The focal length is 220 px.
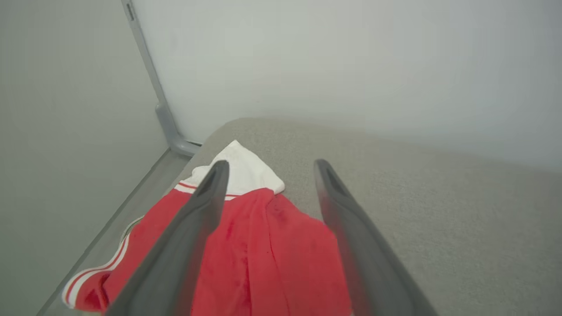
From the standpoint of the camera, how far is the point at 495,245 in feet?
0.84

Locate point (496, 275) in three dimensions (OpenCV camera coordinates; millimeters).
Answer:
(248, 142, 228)

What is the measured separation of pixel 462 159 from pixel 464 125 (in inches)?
6.38

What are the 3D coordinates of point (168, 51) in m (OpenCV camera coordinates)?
(-0.315, -0.285, 0.605)

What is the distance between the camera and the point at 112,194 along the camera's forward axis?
597mm

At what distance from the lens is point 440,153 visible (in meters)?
0.40

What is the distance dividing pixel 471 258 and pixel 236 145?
367 mm

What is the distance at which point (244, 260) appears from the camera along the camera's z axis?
18.1 centimetres

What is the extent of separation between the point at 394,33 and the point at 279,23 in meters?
0.24

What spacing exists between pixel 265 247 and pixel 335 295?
68 mm

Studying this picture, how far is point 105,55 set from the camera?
48.8 centimetres

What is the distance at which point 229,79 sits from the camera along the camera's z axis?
1.983 ft

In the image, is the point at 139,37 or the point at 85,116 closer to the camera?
the point at 85,116

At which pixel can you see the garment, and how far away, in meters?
[268,245], 0.178 meters

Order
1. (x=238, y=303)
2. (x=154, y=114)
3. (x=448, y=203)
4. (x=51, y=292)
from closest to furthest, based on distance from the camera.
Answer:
(x=238, y=303), (x=448, y=203), (x=51, y=292), (x=154, y=114)

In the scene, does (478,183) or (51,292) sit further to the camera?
(51,292)

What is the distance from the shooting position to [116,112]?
554mm

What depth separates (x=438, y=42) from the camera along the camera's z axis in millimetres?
408
